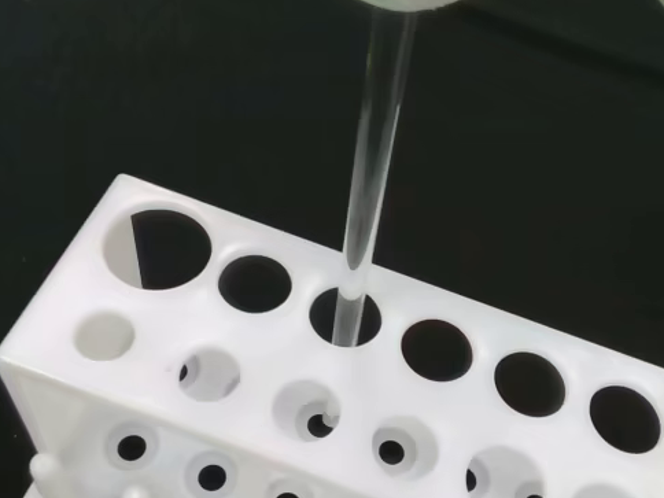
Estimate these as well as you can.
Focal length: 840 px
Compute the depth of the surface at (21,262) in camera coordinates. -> 35.0 centimetres, roughly.
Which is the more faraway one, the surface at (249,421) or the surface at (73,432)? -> The surface at (73,432) is more distant.
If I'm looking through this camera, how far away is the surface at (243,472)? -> I'd say 24.0 centimetres.
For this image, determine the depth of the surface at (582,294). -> The camera is 36.9 centimetres from the surface at (582,294).
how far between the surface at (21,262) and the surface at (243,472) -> About 16.0 centimetres.
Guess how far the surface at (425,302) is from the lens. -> Its depth is about 25.6 centimetres.
